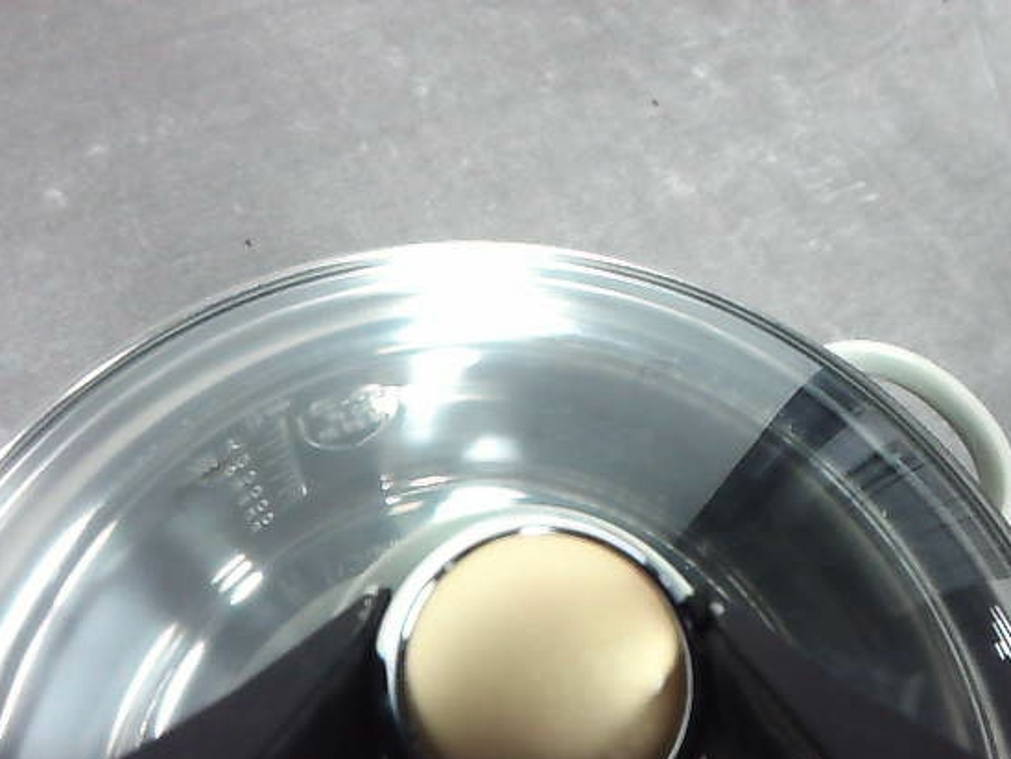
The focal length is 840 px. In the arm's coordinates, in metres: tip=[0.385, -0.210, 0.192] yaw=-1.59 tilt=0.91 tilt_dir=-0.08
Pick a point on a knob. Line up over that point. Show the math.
Knob: at (543, 674)
Spot straight below the gripper: (539, 613)
Offset right in the picture ~ -0.001 m
Offset up in the picture ~ -0.015 m
Picture right, in the arm's axes = (cos(yaw), sin(yaw)) = (cos(-1.59), sin(-1.59)) = (-0.019, -1.000)
Picture up, in the arm's axes = (-sin(yaw), cos(yaw)) = (1.000, -0.019)
Move = offset right * picture right + offset up * picture up = -0.001 * (-0.019, -1.000) + (-0.015) * (1.000, -0.019) = (-0.015, 0.001) m
Target = tip + move = (0.385, -0.210) + (-0.015, 0.001) = (0.370, -0.209) m
Distance to move = sqrt((-0.015)**2 + 0.001**2) = 0.015 m
Lined up already (within 0.02 m)? 0.015 < 0.02, so yes
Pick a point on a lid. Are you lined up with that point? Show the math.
Lid: at (214, 464)
Spot straight below the gripper: (539, 613)
Offset right in the picture ~ -0.075 m
Offset up in the picture ~ 0.058 m
Picture right, in the arm's axes = (cos(yaw), sin(yaw)) = (cos(-1.59), sin(-1.59)) = (-0.019, -1.000)
Picture up, in the arm's axes = (-sin(yaw), cos(yaw)) = (1.000, -0.019)
Move = offset right * picture right + offset up * picture up = -0.075 * (-0.019, -1.000) + 0.058 * (1.000, -0.019) = (0.059, 0.074) m
Target = tip + move = (0.385, -0.210) + (0.059, 0.074) = (0.444, -0.136) m
Distance to move = sqrt(0.059**2 + 0.074**2) = 0.095 m
Lined up (within 0.02 m)? 0.095 >= 0.02, so no
